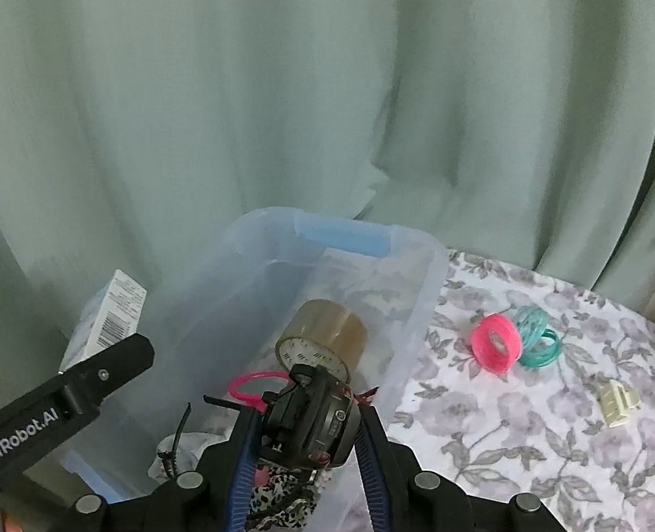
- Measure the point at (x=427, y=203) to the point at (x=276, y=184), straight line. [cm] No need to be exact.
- Roughly 23cm
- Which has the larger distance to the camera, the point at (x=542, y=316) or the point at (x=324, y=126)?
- The point at (x=324, y=126)
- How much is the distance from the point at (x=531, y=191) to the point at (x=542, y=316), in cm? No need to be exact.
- Roughly 19cm
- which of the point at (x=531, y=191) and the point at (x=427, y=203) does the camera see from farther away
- The point at (x=427, y=203)
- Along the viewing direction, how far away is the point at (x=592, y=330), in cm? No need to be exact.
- Roughly 39cm
